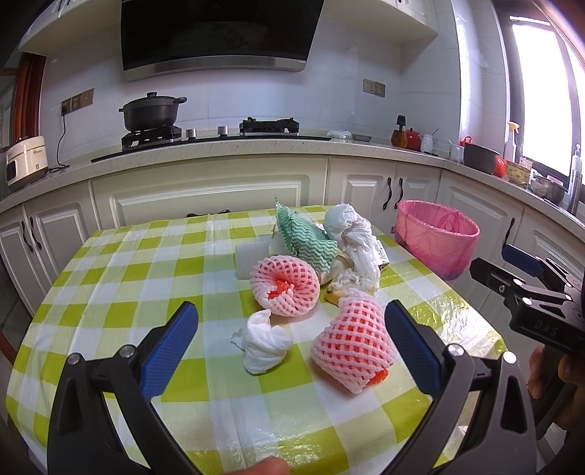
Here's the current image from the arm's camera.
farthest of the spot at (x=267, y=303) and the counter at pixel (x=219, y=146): counter at pixel (x=219, y=146)
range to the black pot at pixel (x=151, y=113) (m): 0.589
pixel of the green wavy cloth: (x=303, y=238)
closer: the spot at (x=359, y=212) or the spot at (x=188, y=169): spot at (x=188, y=169)
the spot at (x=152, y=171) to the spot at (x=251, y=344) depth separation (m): 0.303
